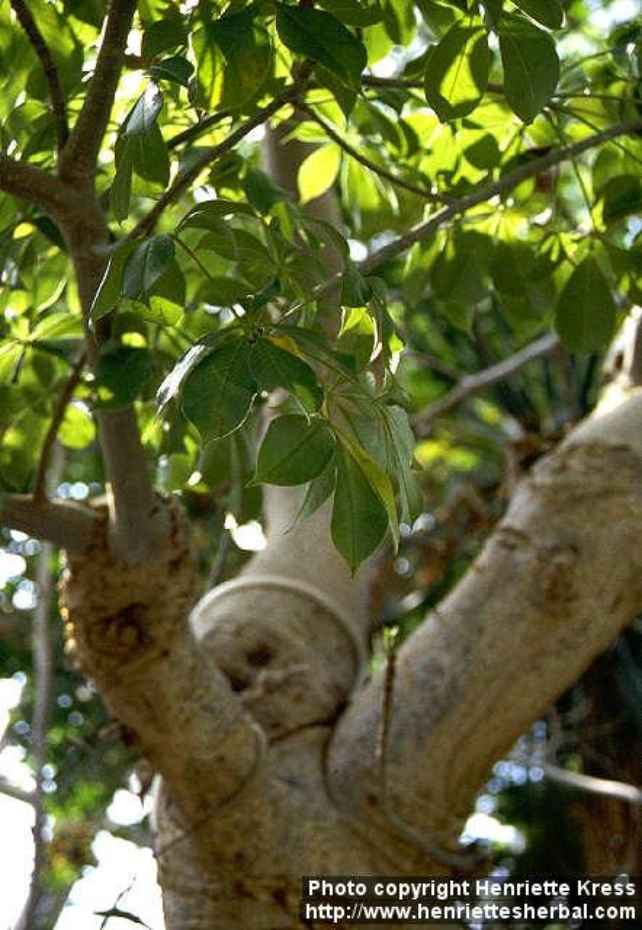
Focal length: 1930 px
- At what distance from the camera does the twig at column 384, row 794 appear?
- 2.05 m.
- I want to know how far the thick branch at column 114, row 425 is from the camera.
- 1.80 m.
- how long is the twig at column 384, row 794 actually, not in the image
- 0.25 m.
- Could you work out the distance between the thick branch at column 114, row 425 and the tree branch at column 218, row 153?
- 0.32 m.
